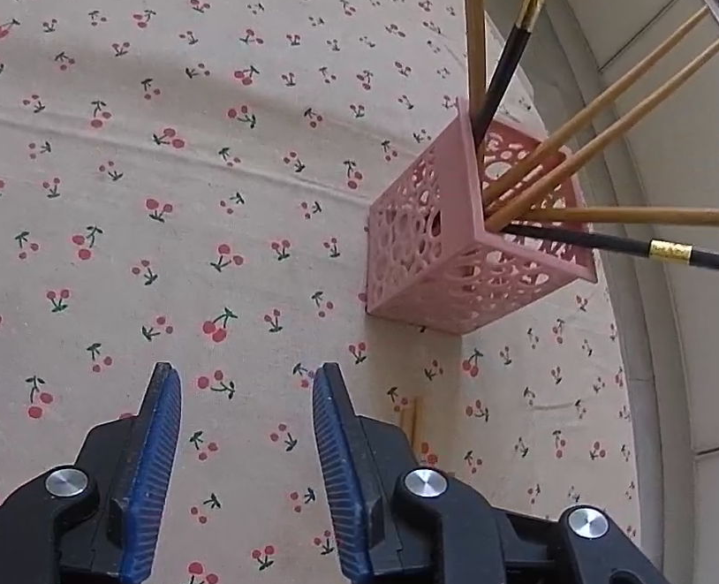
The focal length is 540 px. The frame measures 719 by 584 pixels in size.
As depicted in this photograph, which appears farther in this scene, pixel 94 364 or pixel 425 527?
pixel 94 364

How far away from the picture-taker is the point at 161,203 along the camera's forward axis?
258 millimetres

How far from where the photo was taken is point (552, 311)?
367mm

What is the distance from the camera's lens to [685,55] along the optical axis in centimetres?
76.9

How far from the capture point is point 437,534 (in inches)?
2.88

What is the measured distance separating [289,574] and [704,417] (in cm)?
74.3

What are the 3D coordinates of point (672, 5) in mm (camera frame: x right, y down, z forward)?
(611, -493, 785)

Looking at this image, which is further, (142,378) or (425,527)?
(142,378)

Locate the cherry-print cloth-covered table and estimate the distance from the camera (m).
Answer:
(39, 219), 0.224 m

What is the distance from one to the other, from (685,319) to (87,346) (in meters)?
0.854

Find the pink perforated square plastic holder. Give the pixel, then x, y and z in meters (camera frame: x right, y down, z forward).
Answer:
[436, 246], at (0.035, -0.020, 0.242)

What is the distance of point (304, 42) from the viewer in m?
0.338

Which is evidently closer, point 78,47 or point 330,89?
point 78,47

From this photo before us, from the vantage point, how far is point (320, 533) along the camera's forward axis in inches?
9.48

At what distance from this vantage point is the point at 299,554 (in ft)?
0.764

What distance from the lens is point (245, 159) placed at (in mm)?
292

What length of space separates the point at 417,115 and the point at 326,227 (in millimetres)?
119

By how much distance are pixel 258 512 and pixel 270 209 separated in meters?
0.156

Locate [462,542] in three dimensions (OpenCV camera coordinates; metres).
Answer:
(0.016, 0.035, 0.070)
